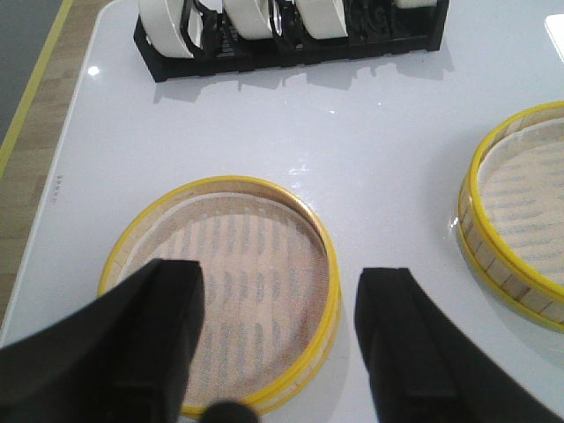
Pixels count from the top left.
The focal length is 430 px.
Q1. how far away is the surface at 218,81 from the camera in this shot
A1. Roughly 613 mm.

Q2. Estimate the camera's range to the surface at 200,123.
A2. Roughly 575 mm.

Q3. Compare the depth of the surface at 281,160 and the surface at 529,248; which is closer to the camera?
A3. The surface at 529,248.

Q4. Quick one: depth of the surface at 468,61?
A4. Roughly 569 mm.

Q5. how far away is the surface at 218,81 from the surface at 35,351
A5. Roughly 574 mm.

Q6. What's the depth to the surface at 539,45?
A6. Roughly 567 mm.

